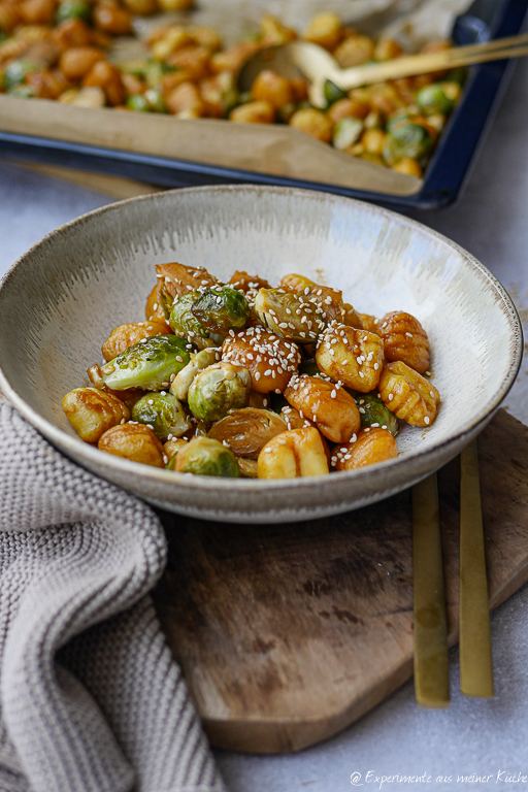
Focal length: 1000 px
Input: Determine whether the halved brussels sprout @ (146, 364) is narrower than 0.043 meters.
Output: Yep
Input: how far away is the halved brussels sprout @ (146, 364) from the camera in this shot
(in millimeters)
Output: 416 millimeters
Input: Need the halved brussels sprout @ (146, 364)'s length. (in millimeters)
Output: 38 millimeters
